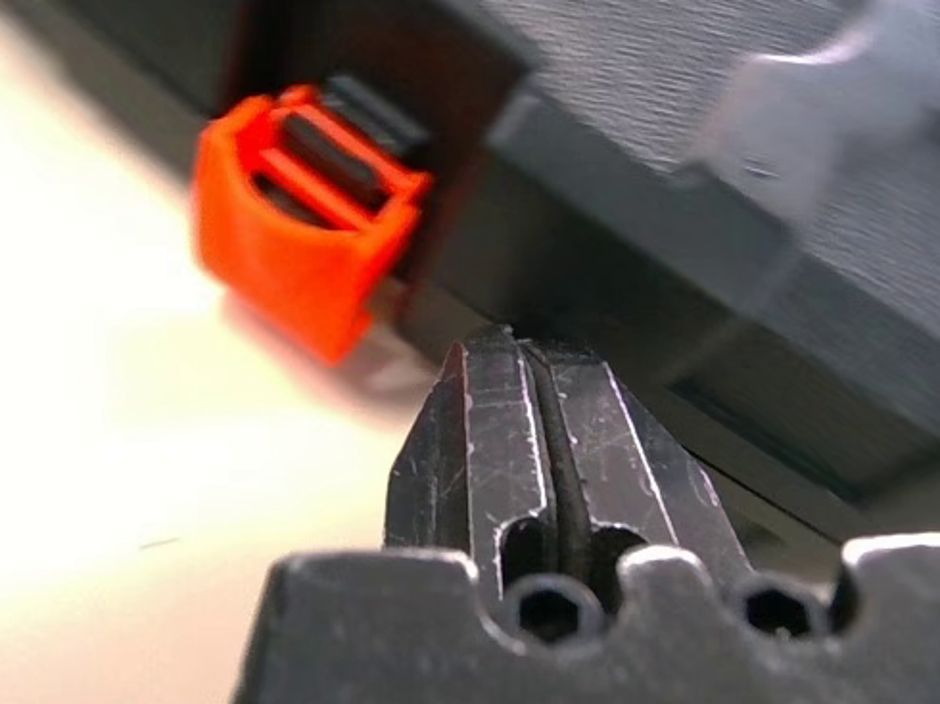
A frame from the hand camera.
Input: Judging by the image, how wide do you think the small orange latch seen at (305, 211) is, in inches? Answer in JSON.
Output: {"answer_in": 1.2}
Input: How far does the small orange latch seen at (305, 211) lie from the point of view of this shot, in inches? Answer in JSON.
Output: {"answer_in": 4.1}
